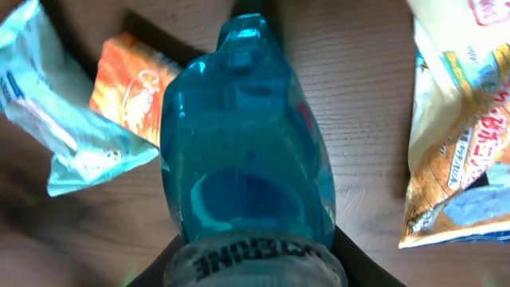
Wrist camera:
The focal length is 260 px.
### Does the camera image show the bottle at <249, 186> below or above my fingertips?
Above

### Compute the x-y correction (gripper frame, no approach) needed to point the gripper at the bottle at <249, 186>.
Left by 1 millimeter, up by 33 millimeters

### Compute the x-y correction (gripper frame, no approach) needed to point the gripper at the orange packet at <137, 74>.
Left by 68 millimeters, up by 44 millimeters

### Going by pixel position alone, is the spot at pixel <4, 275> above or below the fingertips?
Below

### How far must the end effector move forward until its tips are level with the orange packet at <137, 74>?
83 millimeters

